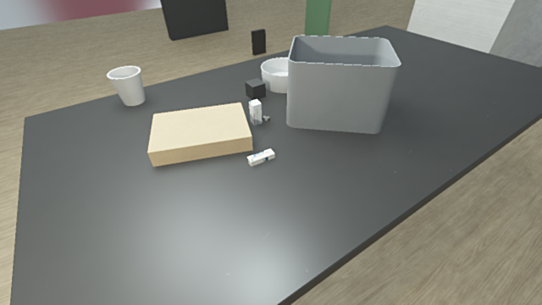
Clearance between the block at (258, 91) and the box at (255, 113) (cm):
9 centimeters
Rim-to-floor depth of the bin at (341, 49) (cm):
16 centimeters
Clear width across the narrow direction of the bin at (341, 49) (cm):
17 centimeters
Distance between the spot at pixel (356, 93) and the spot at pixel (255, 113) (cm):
22 centimeters
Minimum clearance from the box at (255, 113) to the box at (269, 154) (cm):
11 centimeters
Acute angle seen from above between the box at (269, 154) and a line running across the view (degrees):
29 degrees
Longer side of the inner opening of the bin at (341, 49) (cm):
22 centimeters
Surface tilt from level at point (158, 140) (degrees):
0 degrees
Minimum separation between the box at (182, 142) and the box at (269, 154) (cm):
3 centimeters
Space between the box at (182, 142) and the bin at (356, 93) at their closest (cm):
10 centimeters
